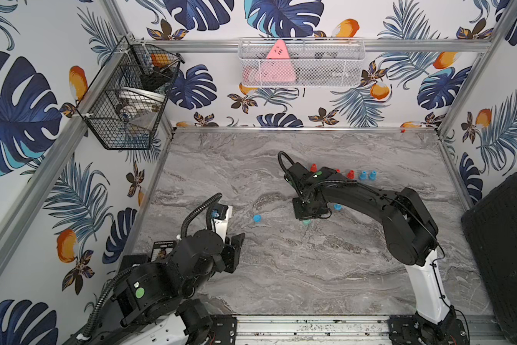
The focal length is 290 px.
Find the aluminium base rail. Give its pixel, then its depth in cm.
(353, 335), 76.9 cm
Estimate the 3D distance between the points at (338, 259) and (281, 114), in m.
0.643
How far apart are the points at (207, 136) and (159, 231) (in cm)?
44.0
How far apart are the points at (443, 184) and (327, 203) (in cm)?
61.1
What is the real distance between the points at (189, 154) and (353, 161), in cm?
66.4
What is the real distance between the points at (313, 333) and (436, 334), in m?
0.302
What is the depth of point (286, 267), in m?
0.875
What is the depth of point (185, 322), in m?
0.643
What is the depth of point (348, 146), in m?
1.183
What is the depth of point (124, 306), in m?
0.452
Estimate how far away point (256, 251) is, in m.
0.908
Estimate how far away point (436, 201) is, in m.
1.024
